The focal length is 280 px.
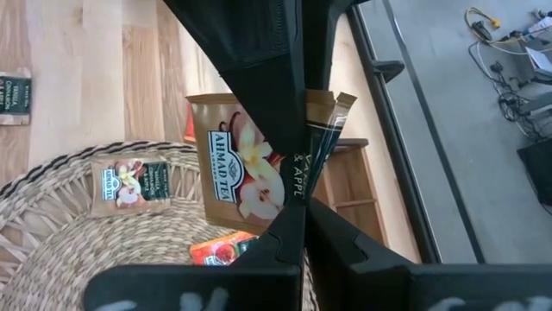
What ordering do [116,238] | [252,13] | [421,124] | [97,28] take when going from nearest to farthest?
[252,13] → [116,238] → [97,28] → [421,124]

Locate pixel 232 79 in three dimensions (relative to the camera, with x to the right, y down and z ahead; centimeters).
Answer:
(-1.5, -2.7, 9.7)

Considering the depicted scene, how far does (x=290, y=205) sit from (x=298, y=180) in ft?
0.048

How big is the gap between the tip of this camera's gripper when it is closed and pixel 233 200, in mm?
34

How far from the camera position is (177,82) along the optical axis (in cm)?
36.6

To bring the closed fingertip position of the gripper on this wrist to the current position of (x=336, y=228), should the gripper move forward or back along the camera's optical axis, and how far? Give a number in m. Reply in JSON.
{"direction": "back", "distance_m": 0.032}

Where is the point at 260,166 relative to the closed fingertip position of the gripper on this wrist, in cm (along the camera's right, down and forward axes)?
(-1.7, -1.5, 0.6)

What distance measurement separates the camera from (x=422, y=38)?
2277 millimetres

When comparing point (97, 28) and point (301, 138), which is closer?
point (301, 138)

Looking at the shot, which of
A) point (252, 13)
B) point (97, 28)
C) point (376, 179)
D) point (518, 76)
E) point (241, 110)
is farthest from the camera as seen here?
point (518, 76)

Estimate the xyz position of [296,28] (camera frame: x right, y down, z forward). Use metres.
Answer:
(0.006, -0.041, 0.089)

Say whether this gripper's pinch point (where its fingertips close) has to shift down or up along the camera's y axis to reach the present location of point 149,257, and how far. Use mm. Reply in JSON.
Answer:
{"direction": "down", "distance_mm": 84}

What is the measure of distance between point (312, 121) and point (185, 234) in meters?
0.255

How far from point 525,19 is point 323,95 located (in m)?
4.027

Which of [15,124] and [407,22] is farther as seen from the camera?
[407,22]

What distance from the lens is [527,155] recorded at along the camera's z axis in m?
2.180

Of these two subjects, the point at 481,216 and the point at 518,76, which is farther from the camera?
the point at 518,76

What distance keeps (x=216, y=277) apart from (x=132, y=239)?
0.294 meters

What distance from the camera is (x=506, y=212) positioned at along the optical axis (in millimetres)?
1936

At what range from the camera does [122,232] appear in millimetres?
284

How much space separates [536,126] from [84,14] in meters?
3.202

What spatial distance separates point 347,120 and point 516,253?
2.104 metres

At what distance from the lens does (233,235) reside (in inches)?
12.69

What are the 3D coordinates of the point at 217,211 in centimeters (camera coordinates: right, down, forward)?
(-2.7, 2.5, 13.0)

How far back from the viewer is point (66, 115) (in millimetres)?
302

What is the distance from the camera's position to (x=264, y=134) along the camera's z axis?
0.105 metres

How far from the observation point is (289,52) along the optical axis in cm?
8.8
